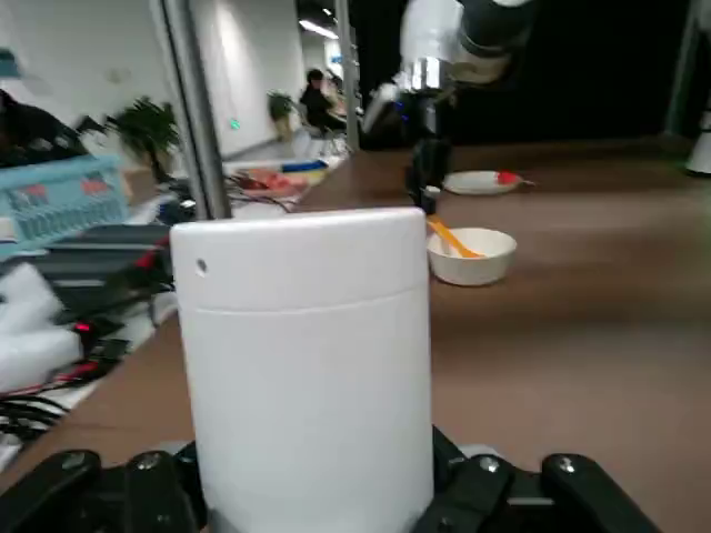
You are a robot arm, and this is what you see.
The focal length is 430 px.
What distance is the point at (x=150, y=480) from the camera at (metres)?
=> 0.092
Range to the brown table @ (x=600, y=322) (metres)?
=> 0.464
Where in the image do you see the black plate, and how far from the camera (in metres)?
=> not in the image
